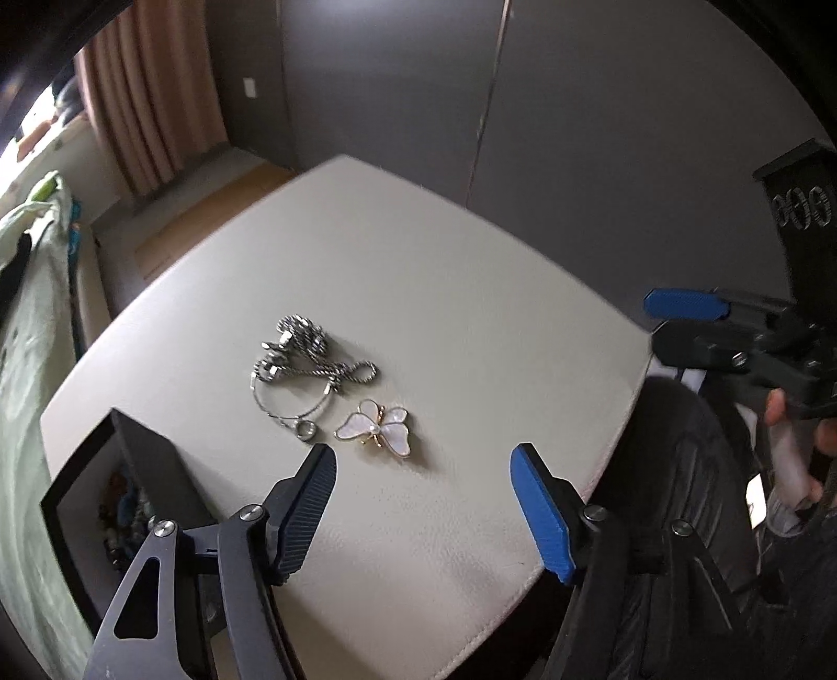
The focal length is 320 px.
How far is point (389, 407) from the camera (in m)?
0.18
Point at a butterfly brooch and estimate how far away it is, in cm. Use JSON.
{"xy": [376, 423], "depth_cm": 17.4}
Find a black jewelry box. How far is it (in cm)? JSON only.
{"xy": [163, 473], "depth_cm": 11.7}
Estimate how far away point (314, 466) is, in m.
0.10
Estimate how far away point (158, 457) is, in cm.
12.2
